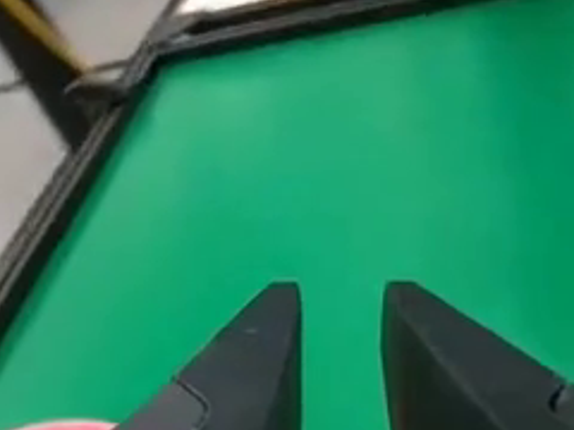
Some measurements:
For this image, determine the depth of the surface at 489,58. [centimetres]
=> 62.6 centimetres
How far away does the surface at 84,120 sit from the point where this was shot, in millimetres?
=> 765 millimetres
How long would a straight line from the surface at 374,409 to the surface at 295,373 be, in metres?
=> 0.335 metres
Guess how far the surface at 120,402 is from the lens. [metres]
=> 0.470 metres
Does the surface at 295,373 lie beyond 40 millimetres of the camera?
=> yes
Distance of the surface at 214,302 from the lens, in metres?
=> 0.512 metres
